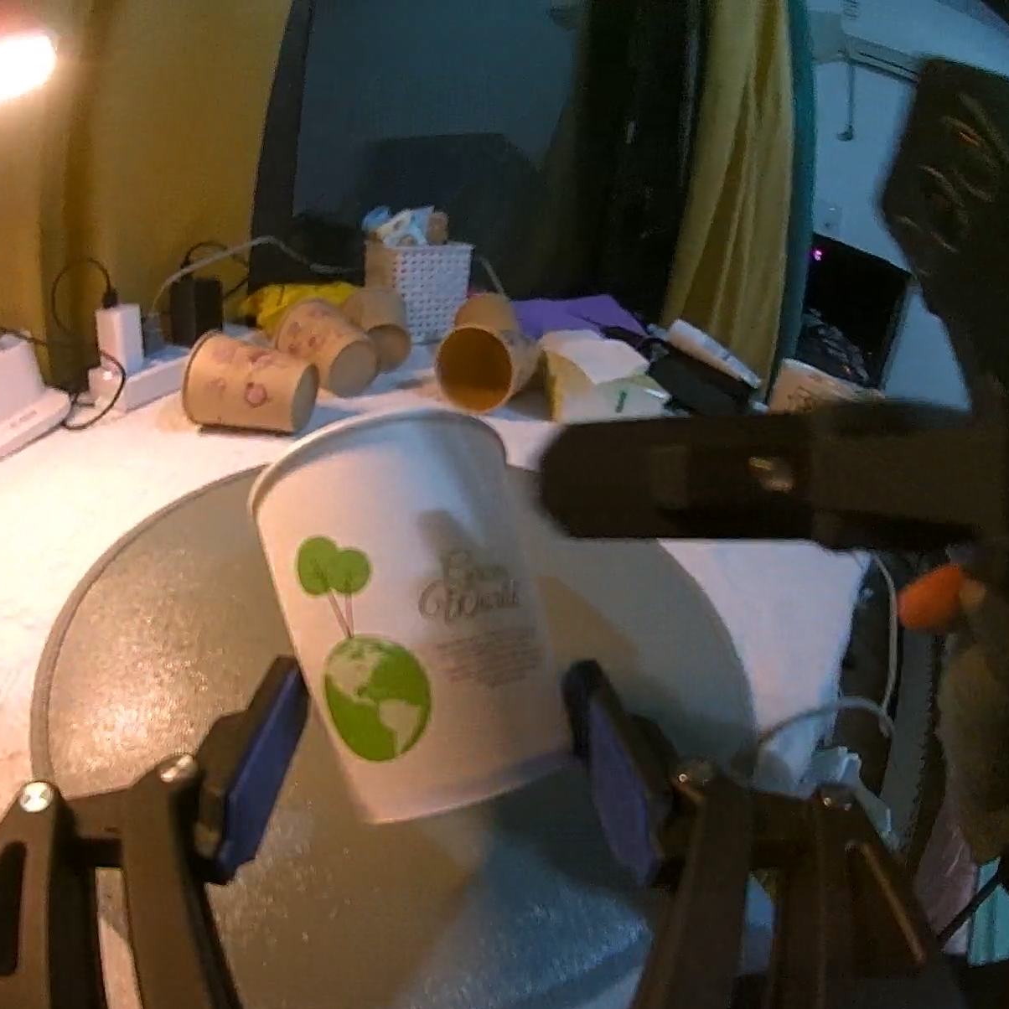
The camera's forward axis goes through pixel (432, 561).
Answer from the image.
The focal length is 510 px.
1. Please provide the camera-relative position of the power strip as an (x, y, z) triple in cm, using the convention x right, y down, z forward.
-23.5, -15.2, 38.7
